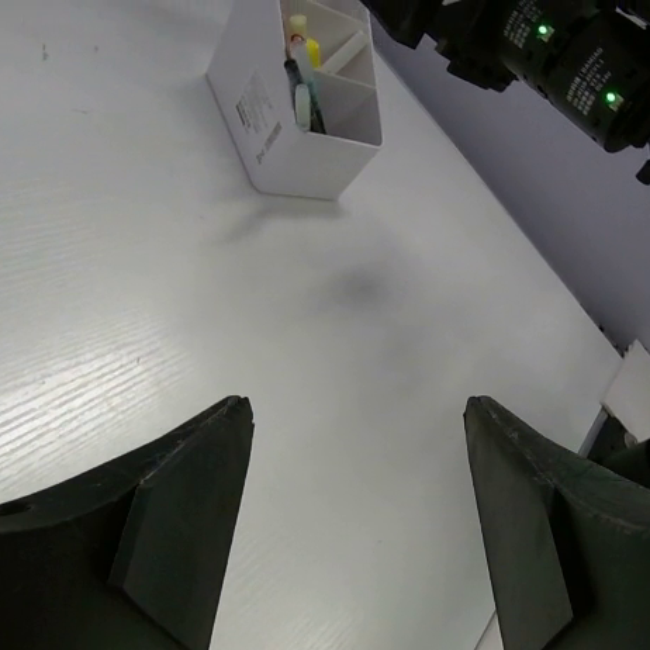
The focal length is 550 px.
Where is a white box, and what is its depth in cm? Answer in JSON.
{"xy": [287, 161], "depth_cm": 42.3}
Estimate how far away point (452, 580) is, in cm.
36.8
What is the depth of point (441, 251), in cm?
57.1
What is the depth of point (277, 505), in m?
0.321
